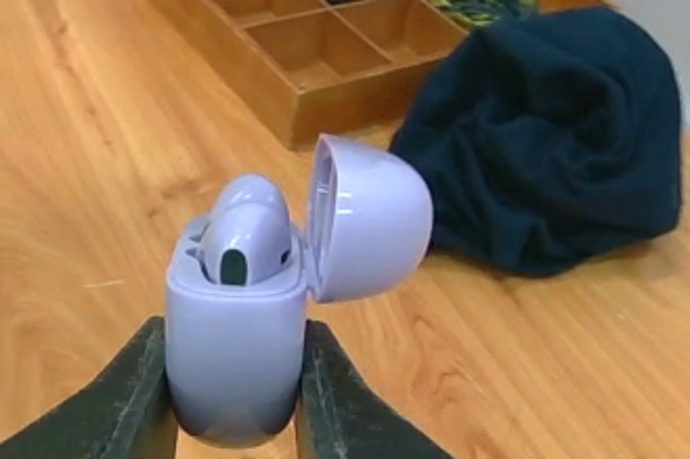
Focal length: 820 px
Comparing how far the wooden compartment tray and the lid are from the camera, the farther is the wooden compartment tray.
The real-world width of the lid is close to 19 mm.
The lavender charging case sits 109 mm from the camera.
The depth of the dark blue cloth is 499 mm.
